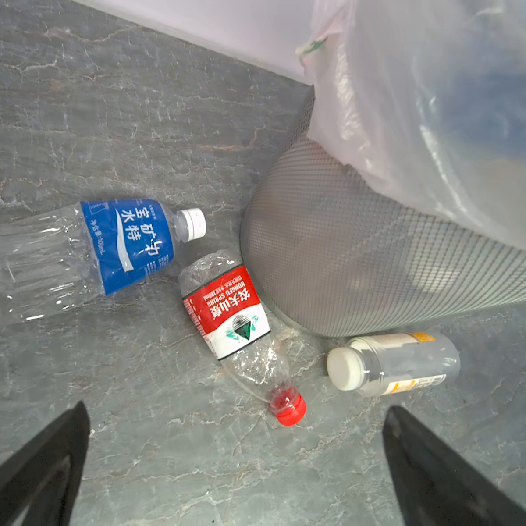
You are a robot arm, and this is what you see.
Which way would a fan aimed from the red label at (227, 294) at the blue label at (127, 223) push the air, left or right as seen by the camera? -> left
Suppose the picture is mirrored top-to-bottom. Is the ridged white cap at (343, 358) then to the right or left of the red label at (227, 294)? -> right
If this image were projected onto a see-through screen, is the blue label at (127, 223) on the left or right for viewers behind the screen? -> right
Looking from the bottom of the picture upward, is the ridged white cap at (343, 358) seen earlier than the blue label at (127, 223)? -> yes
